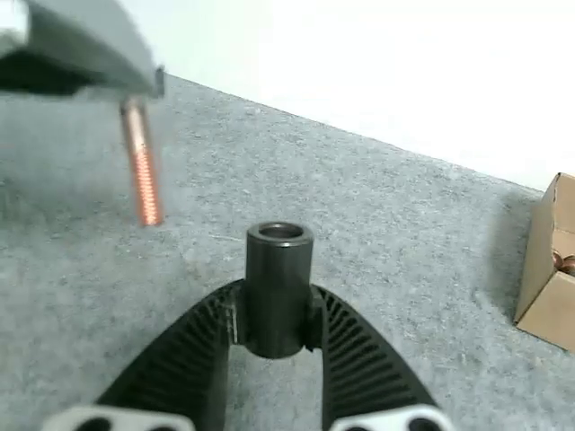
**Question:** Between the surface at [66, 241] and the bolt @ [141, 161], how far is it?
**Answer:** 17.6 centimeters

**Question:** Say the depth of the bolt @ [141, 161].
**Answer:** 14.5 centimeters

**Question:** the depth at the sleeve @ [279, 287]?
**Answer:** 11.2 centimeters

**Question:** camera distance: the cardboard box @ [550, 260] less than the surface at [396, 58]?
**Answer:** yes

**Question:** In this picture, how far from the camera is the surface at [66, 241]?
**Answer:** 28.2 centimeters

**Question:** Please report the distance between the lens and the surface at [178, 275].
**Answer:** 26.9 centimeters

